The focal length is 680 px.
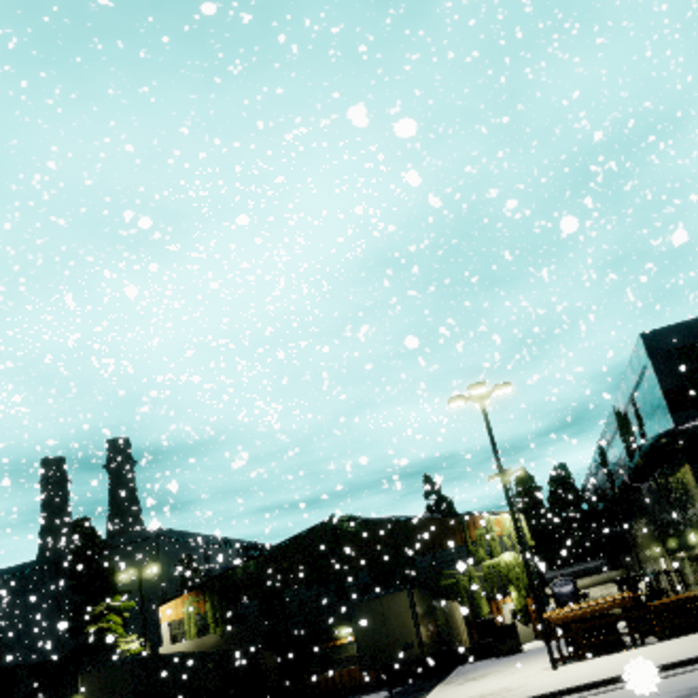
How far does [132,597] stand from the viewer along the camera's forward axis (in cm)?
6306

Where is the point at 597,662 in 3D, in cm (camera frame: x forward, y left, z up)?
(2015, -795, -1002)

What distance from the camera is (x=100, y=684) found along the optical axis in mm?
29372

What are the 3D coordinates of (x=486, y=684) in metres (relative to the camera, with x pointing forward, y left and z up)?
(22.29, -4.86, -11.59)

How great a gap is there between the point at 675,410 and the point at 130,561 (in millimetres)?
54007

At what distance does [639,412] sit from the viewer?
30446mm

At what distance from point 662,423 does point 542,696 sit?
13.8m

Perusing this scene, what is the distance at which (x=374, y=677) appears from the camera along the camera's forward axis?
4046cm

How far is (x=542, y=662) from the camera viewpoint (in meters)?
24.1

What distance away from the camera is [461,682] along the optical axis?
25.0m

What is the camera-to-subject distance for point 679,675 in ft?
52.0

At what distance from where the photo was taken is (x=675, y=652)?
58.9 ft

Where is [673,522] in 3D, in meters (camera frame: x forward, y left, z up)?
(29.40, -15.20, -8.20)

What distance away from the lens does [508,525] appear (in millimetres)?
41134

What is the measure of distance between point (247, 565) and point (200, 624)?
4.72 metres
